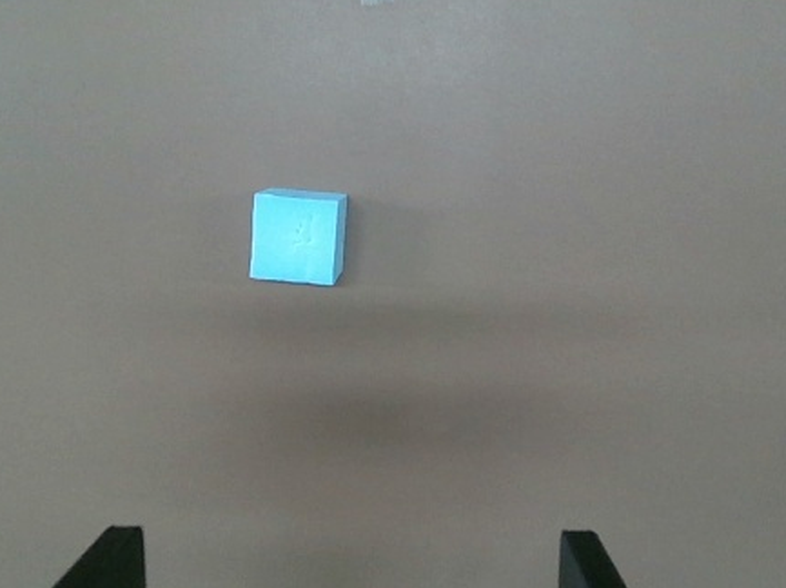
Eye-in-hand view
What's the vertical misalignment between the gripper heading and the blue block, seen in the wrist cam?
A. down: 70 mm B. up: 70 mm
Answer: B
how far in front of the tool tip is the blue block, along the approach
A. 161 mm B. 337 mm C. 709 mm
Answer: B
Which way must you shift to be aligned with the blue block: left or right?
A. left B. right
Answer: A
